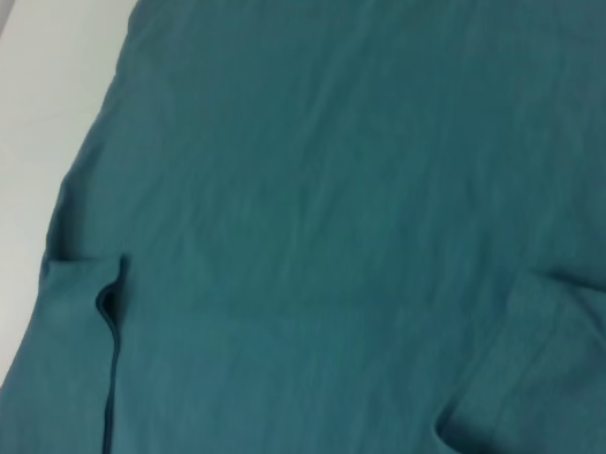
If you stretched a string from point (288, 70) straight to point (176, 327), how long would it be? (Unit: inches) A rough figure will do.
Roughly 8 inches
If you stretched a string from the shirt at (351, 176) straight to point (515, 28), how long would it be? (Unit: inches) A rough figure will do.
Roughly 5 inches
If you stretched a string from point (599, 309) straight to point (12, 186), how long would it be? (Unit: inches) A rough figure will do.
Roughly 22 inches
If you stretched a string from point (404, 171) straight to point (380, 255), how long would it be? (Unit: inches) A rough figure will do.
Roughly 2 inches
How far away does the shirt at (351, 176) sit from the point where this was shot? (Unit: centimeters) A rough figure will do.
Roughly 41 centimeters
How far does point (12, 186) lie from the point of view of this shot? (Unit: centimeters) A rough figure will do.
Roughly 69 centimeters
